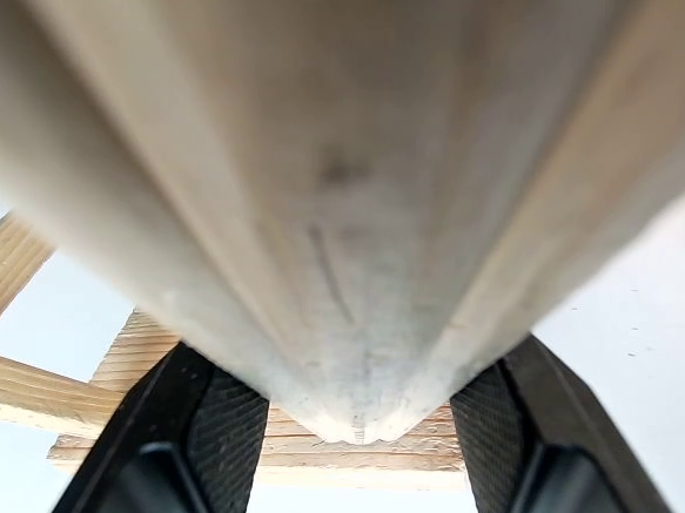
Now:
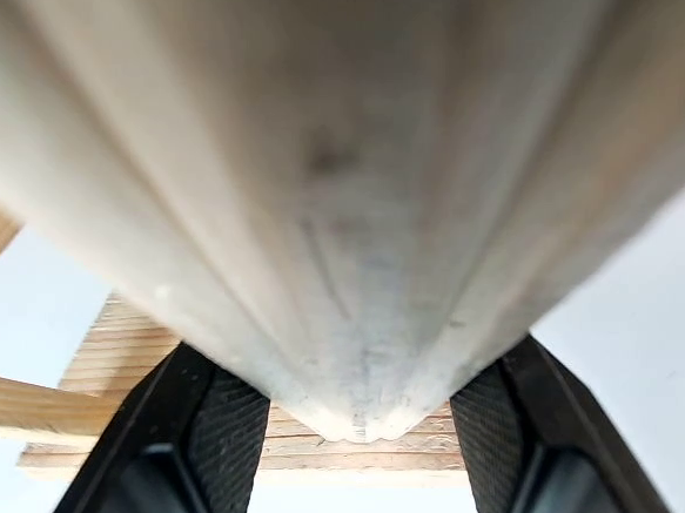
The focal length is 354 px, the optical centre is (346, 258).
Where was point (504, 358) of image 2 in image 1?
on the gripper
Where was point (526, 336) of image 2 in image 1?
on the gripper
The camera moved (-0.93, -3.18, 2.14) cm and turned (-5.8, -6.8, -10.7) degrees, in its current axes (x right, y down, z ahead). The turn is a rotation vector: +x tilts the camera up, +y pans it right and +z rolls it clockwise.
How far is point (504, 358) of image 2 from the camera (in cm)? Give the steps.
Match in image 1: it moves with the camera, so can't triangulate
Estimated depth ≈ 6.4 cm
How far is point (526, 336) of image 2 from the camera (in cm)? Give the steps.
Match in image 1: it moves with the camera, so can't triangulate
Estimated depth ≈ 6.7 cm
